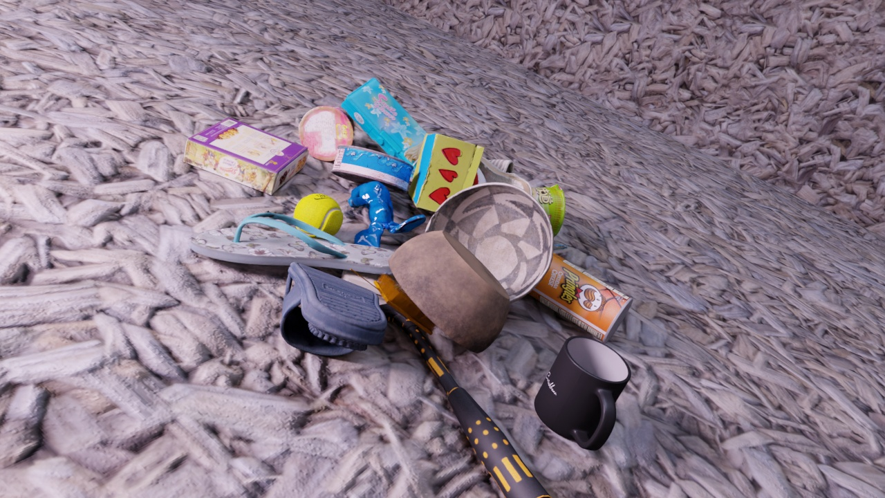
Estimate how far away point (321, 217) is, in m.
0.844
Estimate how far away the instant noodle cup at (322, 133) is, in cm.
117.3
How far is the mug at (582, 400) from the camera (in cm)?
69.4
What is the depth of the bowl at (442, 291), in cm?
76.7
